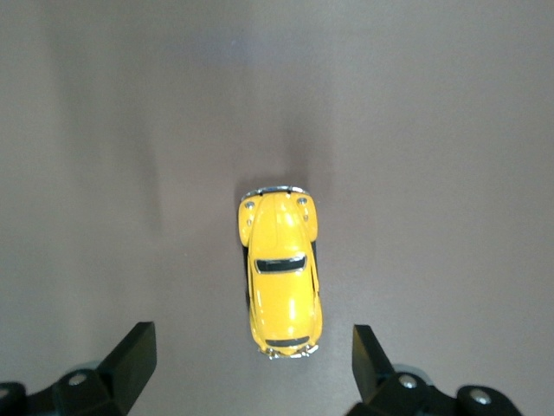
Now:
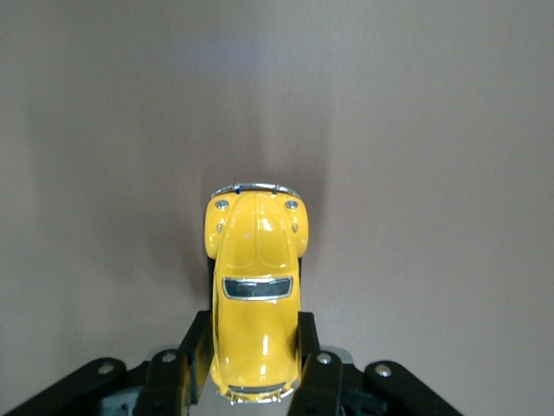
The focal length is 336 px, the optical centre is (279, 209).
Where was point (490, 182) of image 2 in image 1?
[466, 172]
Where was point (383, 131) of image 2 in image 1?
[376, 136]
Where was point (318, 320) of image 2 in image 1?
[332, 286]
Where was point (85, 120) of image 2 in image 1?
[150, 143]
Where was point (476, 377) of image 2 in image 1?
[465, 332]
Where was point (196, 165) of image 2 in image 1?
[233, 171]
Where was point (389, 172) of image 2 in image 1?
[383, 168]
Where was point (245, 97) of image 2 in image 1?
[267, 118]
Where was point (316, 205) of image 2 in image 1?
[325, 197]
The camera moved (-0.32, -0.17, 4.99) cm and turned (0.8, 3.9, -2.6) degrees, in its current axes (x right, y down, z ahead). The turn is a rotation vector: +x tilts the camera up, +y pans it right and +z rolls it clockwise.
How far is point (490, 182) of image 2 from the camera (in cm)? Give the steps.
Match in image 1: (466, 172)
Lens distortion: small
With the camera's turn undone = (466, 172) rotated by (-0.8, -3.9, 2.6) degrees = (438, 186)
Disparity in x = 438 - 490 = -52 px
Pixels from centre = 438 - 279 = 159 px
Depth = (focal length * move right - pixels from centre * move ahead) / disparity = (336 * (-0.32) - 159 * 4.99) / (-52) = (-107.52 - 793.41) / (-52) = -900.93 / (-52) = 17.3 cm
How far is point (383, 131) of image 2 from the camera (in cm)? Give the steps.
Match in image 1: (376, 136)
Lens distortion: small
With the camera's turn undone = (376, 136) rotated by (-0.8, -3.9, 2.6) degrees = (354, 146)
Disparity in x = 354 - 383 = -29 px
Pixels from centre = 354 - 279 = 75 px
Depth = (focal length * move right - pixels from centre * move ahead) / disparity = (336 * (-0.32) - 75 * 4.99) / (-29) = (-107.52 - 374.25) / (-29) = -481.77 / (-29) = 16.6 cm
